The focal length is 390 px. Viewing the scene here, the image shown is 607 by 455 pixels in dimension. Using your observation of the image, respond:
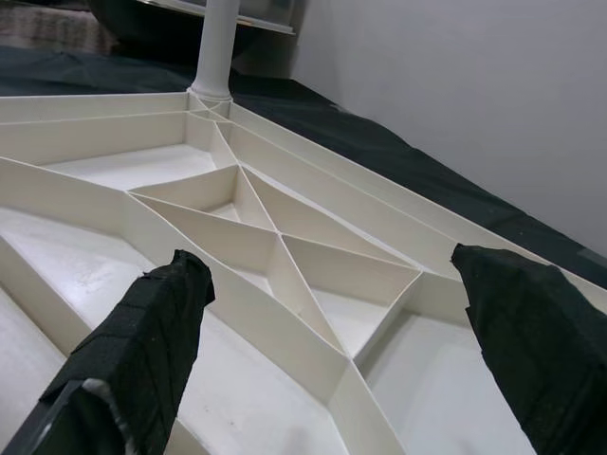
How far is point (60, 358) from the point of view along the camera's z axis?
0.15 m

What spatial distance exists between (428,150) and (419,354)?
580 millimetres

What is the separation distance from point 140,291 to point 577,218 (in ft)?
2.17

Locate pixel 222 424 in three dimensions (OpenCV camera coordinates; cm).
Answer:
(-3.5, 8.2, 16.0)

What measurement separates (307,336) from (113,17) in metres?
0.86

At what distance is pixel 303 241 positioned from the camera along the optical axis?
0.24 m

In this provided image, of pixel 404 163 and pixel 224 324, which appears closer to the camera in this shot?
pixel 224 324

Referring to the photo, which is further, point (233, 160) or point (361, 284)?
point (233, 160)

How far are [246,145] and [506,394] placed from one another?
0.37m

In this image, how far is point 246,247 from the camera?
0.24 m

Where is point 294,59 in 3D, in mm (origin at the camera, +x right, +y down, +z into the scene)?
(-31, -392, 920)

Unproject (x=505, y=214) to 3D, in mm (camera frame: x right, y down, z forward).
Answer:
(304, -16, 597)

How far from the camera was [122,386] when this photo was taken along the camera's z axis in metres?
0.06

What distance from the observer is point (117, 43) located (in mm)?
856

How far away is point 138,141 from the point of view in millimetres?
348

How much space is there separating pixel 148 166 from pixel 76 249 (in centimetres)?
13.2

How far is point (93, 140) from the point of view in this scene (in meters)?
0.31

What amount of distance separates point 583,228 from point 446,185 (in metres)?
0.20

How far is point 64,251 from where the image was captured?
0.705ft

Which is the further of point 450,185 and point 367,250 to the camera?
point 450,185

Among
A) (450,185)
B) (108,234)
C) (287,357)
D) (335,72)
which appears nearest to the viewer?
(287,357)

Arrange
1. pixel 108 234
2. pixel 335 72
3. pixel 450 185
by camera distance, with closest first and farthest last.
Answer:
pixel 108 234 < pixel 450 185 < pixel 335 72

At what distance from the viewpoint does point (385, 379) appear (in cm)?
20.5
